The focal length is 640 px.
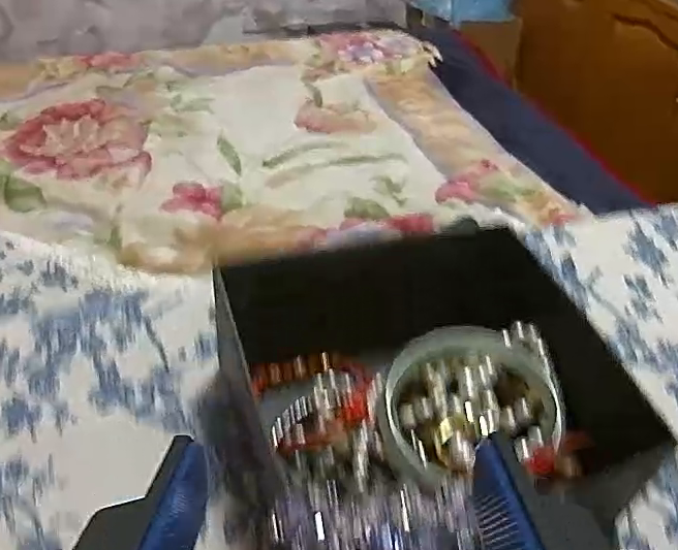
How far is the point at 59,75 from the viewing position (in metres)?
1.17

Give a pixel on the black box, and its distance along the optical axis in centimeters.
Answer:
(589,349), 22.7 centimeters

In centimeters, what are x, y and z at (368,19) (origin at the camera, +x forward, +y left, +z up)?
(213.8, -10.4, 91.3)

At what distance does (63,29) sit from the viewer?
176.9 centimetres

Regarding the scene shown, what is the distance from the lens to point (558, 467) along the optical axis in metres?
0.21

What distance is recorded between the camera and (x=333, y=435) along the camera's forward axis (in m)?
0.21

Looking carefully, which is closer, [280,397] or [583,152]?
[280,397]

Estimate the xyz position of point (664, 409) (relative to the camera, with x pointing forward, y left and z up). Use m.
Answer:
(0.270, -0.155, -0.063)

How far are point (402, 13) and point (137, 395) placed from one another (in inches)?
84.99

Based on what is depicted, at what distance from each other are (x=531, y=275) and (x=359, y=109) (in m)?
0.93

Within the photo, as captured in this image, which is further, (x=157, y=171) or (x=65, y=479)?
(x=157, y=171)

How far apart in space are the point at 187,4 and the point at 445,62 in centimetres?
100.1

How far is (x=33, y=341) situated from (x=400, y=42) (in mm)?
1297

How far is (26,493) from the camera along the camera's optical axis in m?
0.21

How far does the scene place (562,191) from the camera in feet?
3.22

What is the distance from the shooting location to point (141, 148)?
0.97m

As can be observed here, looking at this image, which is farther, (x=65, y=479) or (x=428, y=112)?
(x=428, y=112)

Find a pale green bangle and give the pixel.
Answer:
(470, 411)

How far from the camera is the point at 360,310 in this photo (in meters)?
0.26

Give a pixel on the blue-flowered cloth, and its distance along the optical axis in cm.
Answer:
(11, 411), 23.7 cm
